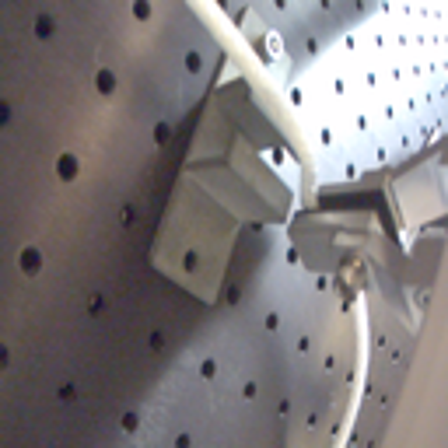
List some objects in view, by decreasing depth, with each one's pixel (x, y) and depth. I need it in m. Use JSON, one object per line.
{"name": "gray metal bracket", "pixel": [222, 187], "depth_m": 0.122}
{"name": "white cable", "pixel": [267, 92], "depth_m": 0.108}

